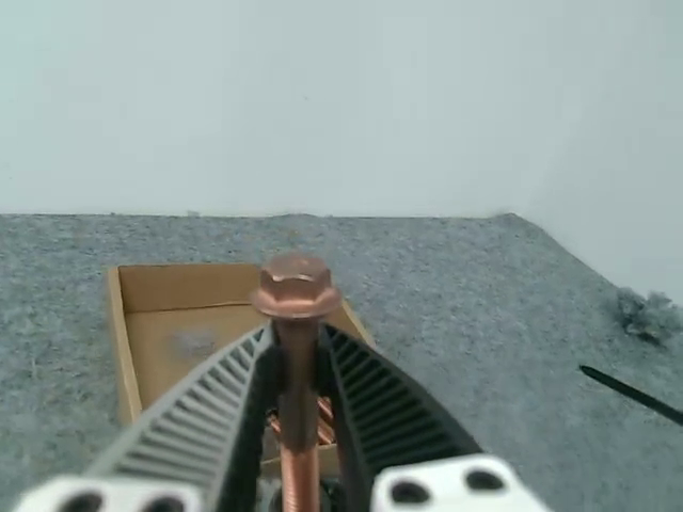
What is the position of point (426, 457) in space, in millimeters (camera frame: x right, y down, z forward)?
(13, 30, 72)

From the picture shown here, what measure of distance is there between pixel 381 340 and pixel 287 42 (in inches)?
10.55

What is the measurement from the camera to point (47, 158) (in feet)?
1.248

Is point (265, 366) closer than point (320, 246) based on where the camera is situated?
Yes

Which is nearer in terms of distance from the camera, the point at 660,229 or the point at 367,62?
the point at 367,62

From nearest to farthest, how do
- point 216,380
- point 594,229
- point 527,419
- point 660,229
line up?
1. point 216,380
2. point 527,419
3. point 660,229
4. point 594,229

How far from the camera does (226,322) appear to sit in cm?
32.8

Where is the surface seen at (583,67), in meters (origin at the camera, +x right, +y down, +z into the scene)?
(0.323, -0.250, 0.637)

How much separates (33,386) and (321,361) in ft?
0.716

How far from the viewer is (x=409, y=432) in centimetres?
7.8

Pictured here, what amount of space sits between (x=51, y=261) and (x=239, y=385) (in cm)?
29.9

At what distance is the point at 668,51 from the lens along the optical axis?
20.74 inches

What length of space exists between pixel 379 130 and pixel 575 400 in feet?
1.079

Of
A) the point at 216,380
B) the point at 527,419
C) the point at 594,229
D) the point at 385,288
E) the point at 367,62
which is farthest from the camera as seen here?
the point at 594,229

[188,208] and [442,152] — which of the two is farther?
[442,152]

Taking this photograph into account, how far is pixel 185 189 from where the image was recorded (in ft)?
1.506

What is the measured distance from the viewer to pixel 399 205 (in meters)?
0.627

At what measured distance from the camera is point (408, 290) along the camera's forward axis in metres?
0.423

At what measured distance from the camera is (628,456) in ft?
1.053

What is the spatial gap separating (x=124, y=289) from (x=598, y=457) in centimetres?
32.5

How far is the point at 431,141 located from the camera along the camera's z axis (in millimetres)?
584

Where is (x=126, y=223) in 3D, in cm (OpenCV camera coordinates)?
(-17.2, -2.8, 39.4)

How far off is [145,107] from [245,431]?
374 millimetres
